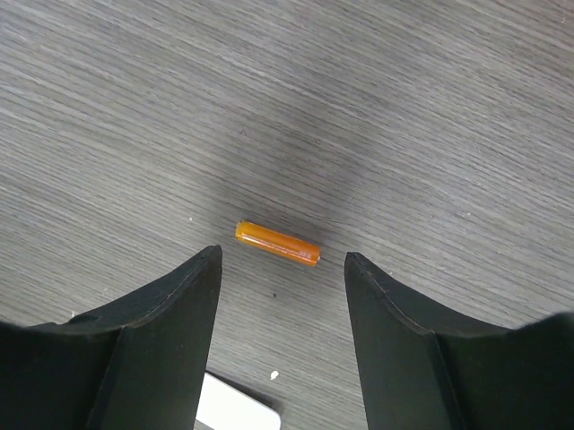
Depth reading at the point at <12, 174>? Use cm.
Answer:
About 17.7 cm.
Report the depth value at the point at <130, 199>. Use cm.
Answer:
About 17.8 cm.
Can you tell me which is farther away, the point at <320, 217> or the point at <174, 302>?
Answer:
The point at <320, 217>.
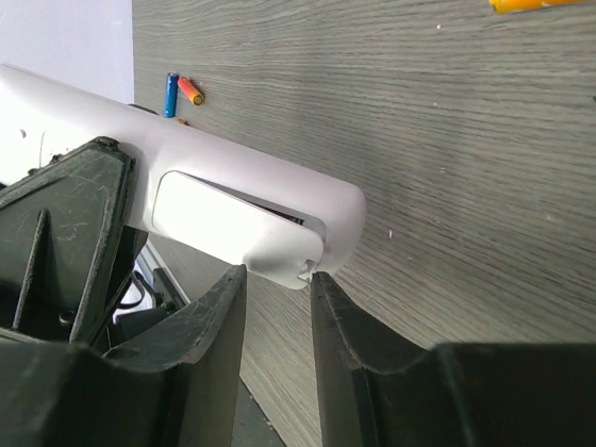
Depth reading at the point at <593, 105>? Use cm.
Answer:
About 10.7 cm.
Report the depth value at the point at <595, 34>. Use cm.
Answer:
About 10.6 cm.
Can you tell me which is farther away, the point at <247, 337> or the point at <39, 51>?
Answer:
The point at <39, 51>.
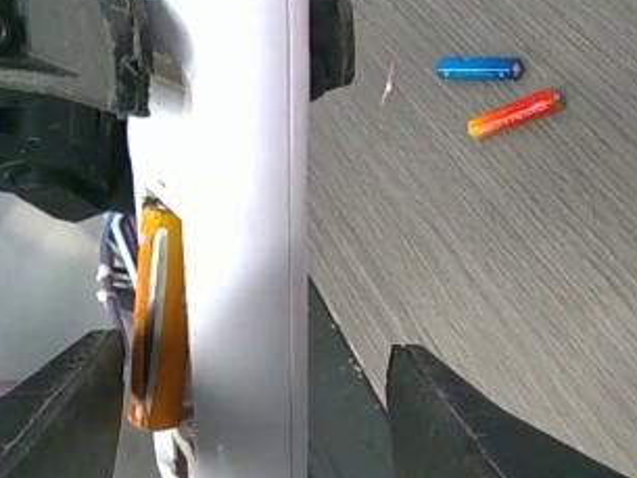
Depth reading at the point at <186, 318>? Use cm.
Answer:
About 13.9 cm.
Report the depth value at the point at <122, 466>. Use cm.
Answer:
About 52.5 cm.
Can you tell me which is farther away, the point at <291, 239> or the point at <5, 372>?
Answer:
The point at <5, 372>.
